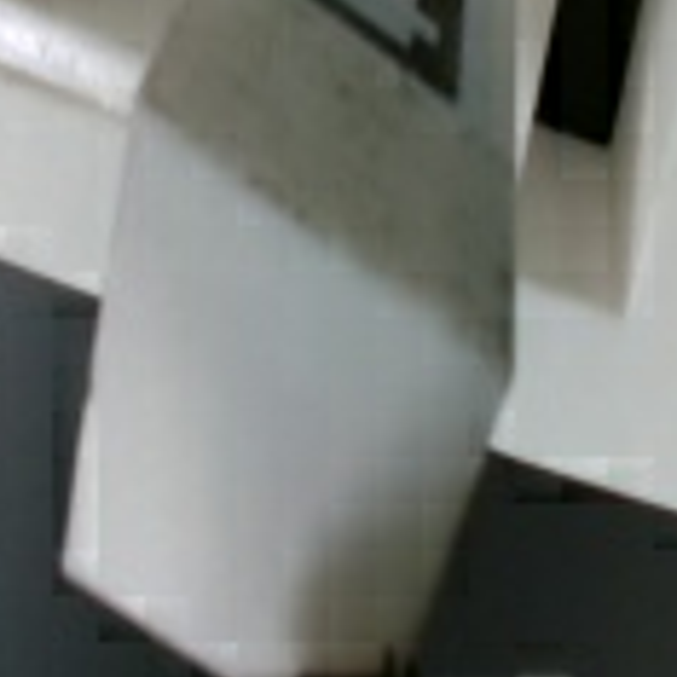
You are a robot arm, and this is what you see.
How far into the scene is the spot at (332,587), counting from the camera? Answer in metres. I'd estimate 0.077 m.
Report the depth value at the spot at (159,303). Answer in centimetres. The camera is 7.0 cm from the spot at (159,303).
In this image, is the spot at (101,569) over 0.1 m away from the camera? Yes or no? no
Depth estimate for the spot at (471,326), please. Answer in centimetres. I'd estimate 6.8 cm.
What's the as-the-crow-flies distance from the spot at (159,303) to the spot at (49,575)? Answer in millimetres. Looks like 163 mm.
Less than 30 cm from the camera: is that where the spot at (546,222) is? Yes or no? yes
